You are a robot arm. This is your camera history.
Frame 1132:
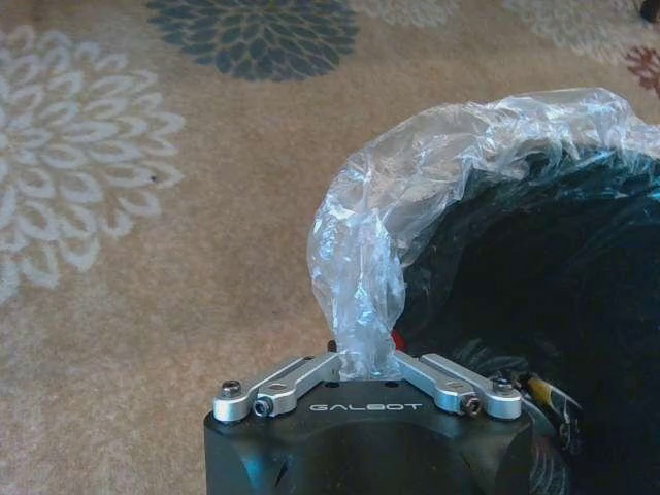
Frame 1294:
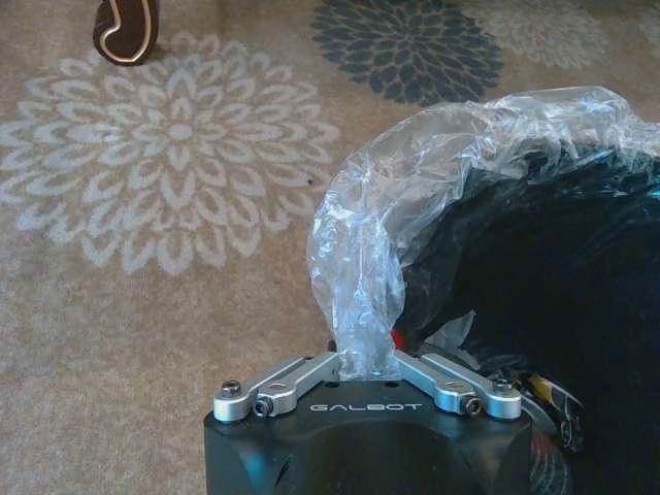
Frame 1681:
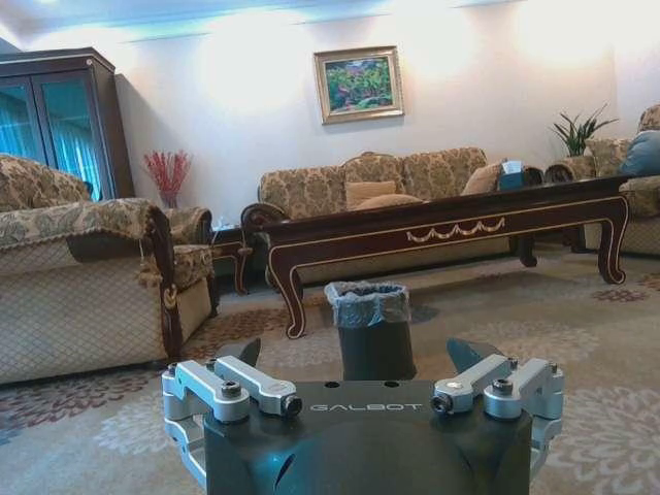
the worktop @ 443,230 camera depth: 71 inches.
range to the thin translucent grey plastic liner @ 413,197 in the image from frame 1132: 6 inches.
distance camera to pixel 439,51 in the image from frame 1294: 31 inches.
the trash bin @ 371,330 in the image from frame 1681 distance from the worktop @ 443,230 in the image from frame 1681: 33 inches.
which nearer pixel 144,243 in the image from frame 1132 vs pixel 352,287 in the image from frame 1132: Pixel 352,287 in the image from frame 1132.
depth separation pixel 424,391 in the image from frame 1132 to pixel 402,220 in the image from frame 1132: 1 inch.
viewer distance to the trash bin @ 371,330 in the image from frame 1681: 45 inches.
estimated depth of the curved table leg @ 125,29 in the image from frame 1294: 23 inches.
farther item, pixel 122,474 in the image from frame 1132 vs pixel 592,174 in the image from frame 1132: Pixel 122,474 in the image from frame 1132.
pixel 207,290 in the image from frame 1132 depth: 19 inches.
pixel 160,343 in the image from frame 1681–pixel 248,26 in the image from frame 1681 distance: 128 inches.
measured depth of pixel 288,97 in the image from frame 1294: 25 inches.
